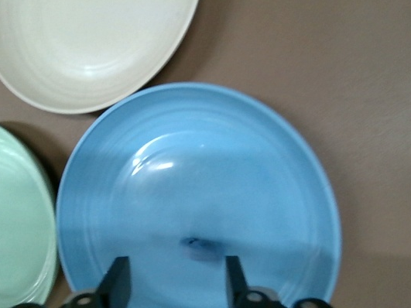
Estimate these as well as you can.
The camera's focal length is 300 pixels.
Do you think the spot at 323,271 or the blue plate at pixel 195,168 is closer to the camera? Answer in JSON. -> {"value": "spot at 323,271"}
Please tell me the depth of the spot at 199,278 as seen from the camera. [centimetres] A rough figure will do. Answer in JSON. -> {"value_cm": 22}
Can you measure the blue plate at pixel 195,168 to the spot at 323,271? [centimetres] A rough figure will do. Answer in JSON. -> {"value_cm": 11}
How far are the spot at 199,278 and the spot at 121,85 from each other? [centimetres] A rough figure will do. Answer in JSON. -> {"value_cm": 16}
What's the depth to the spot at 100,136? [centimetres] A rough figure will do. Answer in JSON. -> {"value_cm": 22}
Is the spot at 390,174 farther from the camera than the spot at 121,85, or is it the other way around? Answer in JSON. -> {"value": "spot at 121,85"}
